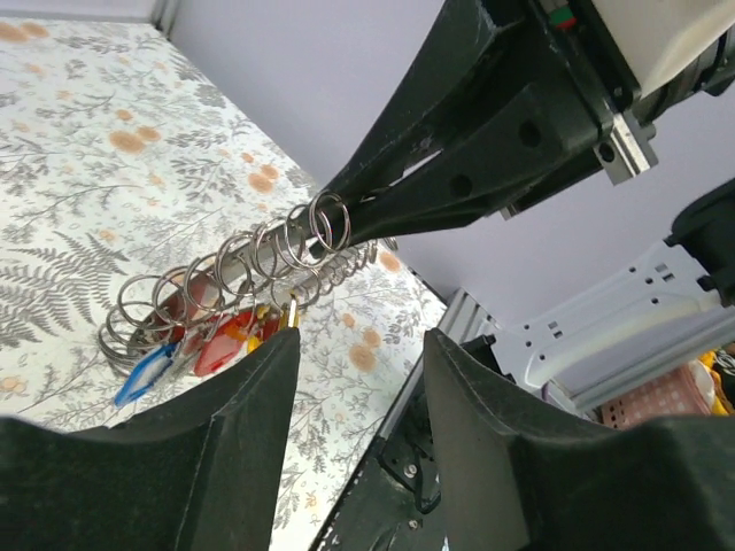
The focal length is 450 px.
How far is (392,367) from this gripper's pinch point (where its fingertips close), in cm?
45.5

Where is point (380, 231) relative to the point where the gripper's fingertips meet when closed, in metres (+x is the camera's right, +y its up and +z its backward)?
(0.008, 0.041, -0.050)

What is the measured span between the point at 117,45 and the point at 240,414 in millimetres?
790

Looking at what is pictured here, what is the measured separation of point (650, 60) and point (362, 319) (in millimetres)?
524

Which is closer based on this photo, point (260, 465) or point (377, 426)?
point (260, 465)

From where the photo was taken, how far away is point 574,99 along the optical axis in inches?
4.65

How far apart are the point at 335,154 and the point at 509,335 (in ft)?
1.617

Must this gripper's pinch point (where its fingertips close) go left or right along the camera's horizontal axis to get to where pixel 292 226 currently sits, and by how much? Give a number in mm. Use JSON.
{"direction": "left", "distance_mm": 24}

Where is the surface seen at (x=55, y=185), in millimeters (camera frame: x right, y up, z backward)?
(-331, 101, -465)

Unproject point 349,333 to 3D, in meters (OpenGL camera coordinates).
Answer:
(-0.027, -0.068, -0.586)

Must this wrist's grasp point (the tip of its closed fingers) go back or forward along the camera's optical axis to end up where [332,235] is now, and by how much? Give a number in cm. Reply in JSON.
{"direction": "forward", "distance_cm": 2.4}

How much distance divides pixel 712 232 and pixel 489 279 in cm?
43.9

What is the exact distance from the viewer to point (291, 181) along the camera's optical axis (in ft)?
2.364

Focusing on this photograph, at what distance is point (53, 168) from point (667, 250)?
2.022ft

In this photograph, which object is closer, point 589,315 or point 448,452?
point 448,452

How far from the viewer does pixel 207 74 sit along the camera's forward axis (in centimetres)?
83.3

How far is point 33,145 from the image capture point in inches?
18.85

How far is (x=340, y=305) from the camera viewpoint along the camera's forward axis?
1.991 feet

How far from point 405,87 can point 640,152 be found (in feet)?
0.249

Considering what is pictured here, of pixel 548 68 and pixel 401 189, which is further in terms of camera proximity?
pixel 401 189

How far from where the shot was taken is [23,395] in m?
0.338

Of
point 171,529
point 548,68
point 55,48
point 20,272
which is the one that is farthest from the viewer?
point 55,48

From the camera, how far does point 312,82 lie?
76.2 centimetres

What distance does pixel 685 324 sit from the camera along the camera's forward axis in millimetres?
684

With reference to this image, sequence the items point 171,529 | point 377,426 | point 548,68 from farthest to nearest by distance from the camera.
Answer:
point 377,426, point 548,68, point 171,529

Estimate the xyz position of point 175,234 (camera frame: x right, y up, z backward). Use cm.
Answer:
(-22.7, 5.4, -51.7)

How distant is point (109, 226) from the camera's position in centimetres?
47.3
